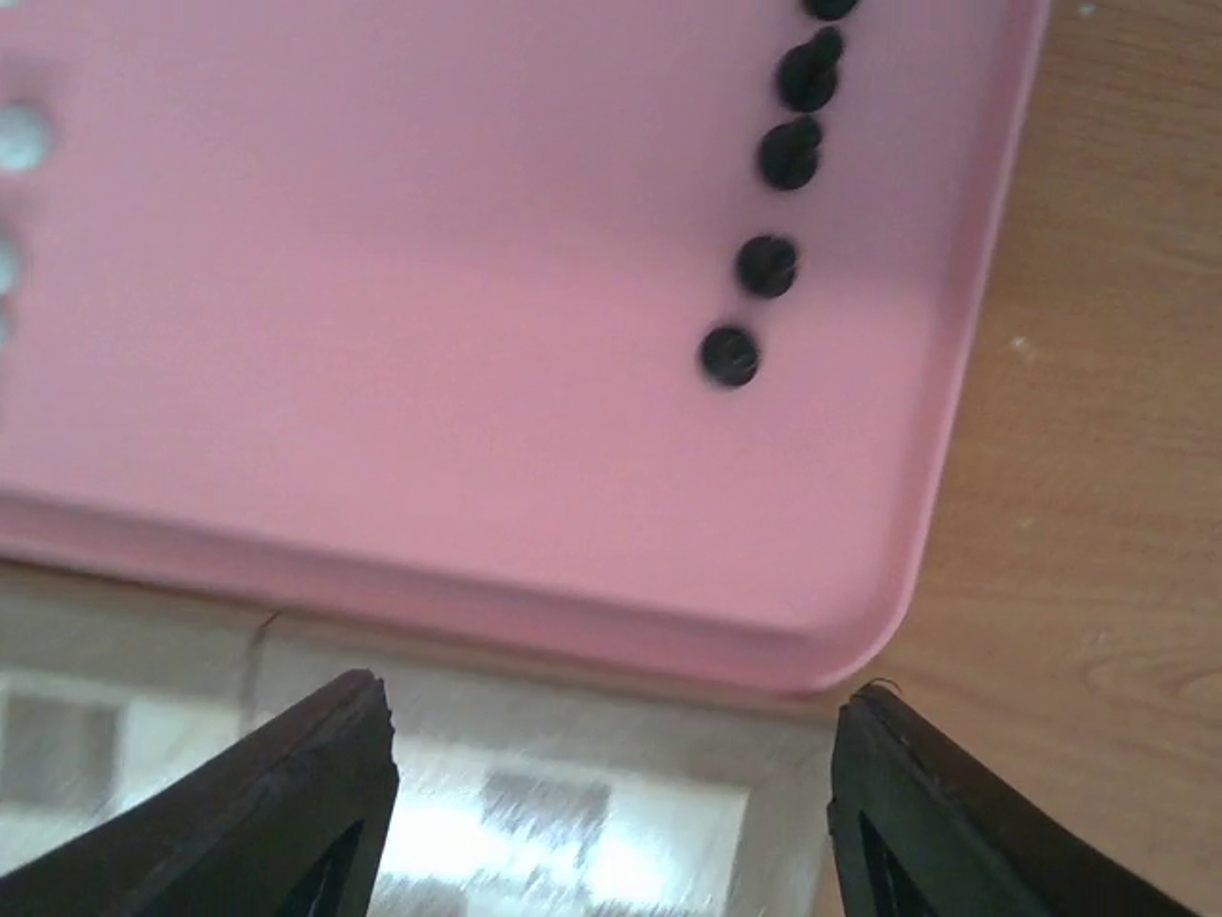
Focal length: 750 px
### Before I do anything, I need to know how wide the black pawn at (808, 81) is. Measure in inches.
0.5 in

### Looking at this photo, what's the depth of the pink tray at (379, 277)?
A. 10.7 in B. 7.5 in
B.

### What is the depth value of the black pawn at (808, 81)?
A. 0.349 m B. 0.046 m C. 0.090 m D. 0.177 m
D.

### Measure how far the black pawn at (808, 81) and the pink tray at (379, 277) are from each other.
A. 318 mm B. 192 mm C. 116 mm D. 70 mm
C.

